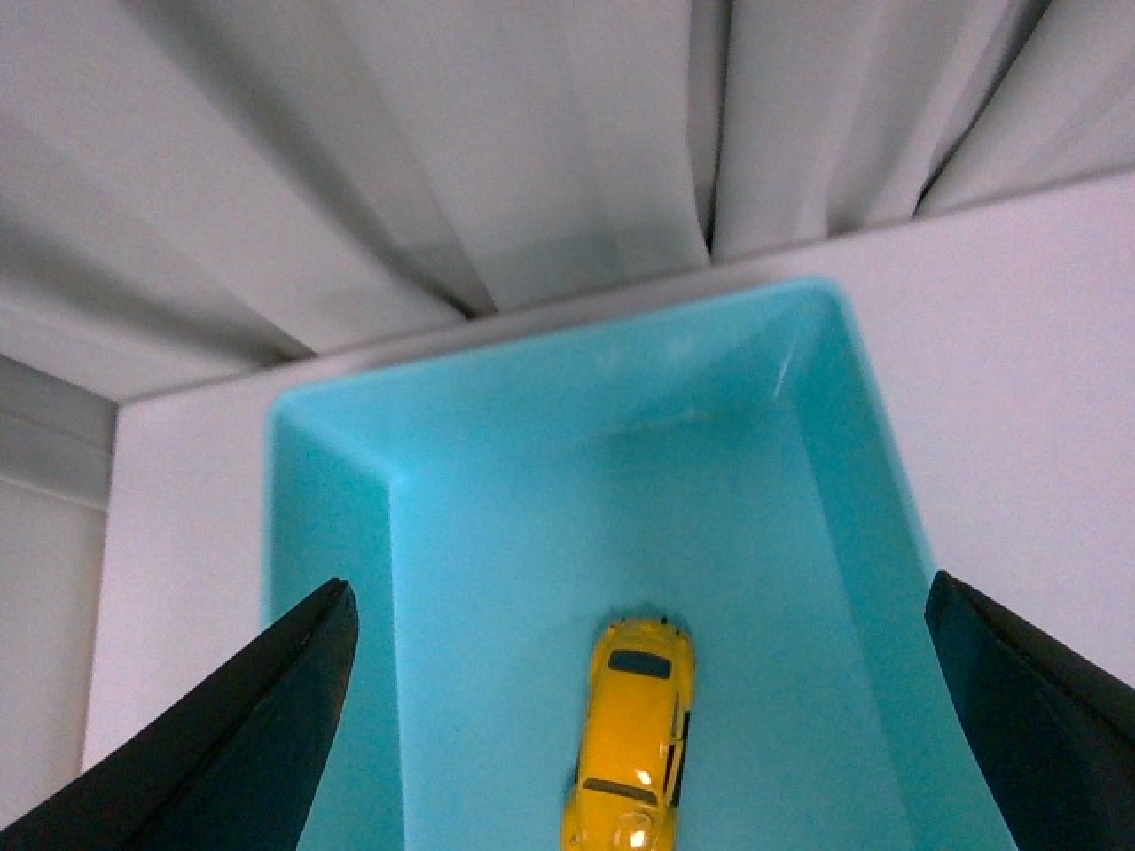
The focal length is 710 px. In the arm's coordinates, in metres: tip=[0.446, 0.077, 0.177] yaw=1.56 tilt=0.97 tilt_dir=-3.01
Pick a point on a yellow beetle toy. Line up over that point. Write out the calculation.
Yellow beetle toy: at (637, 731)
Spot straight below the gripper: (682, 701)
Offset right in the image ~ -0.018 m
Offset up in the image ~ -0.012 m
Image right, in the arm's axes = (cos(yaw), sin(yaw)) = (cos(1.56), sin(1.56)) = (0.011, 1.000)
Image up, in the arm's axes = (-sin(yaw), cos(yaw)) = (-1.000, 0.011)
Move = offset right * image right + offset up * image up = -0.018 * (0.011, 1.000) + (-0.012) * (-1.000, 0.011) = (0.012, -0.018) m
New position = tip + move = (0.446, 0.077) + (0.012, -0.018) = (0.458, 0.059) m
Length of the move = sqrt(0.012**2 + (-0.018)**2) = 0.022 m
Lined up before moving (within 0.02 m)? 0.022 >= 0.02, so no
